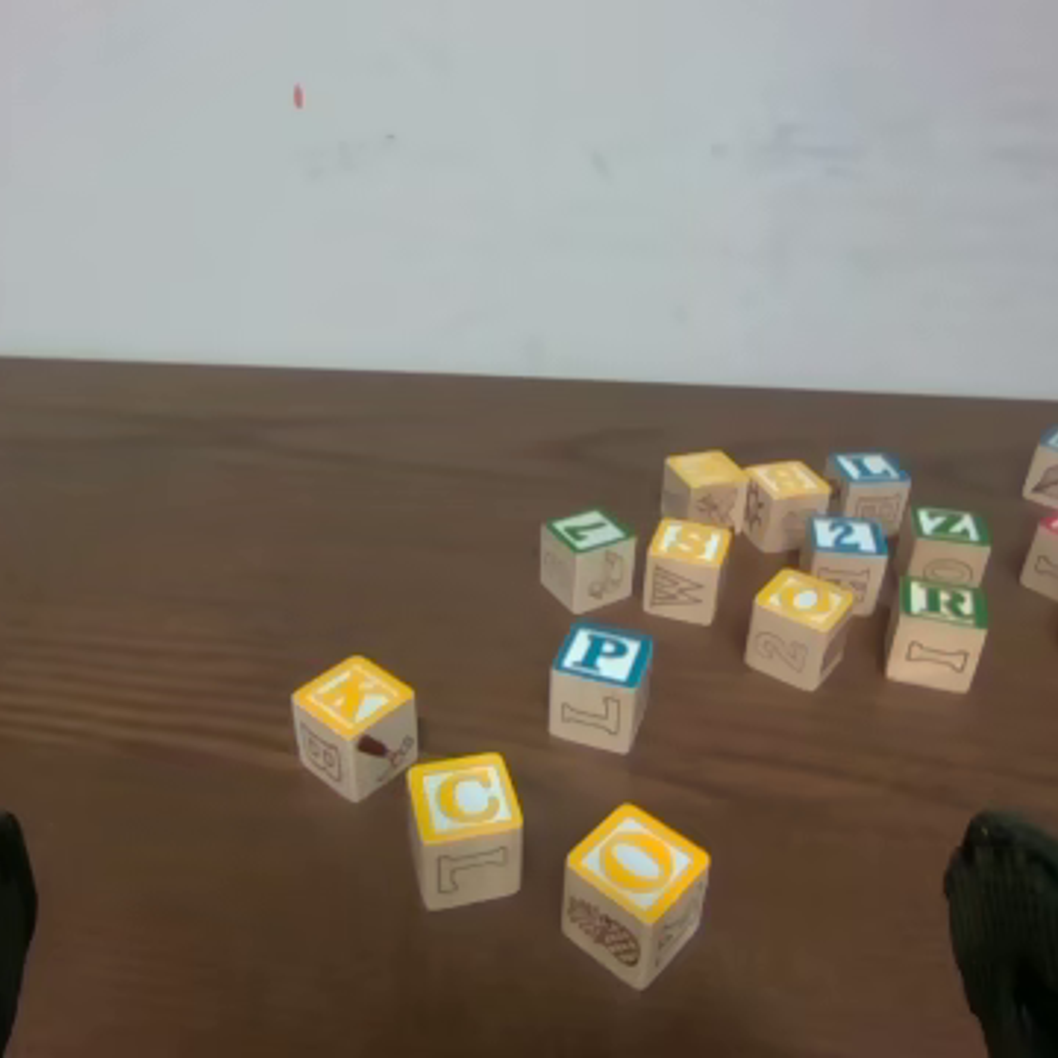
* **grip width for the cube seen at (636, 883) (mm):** 41
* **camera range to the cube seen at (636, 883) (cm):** 25.2
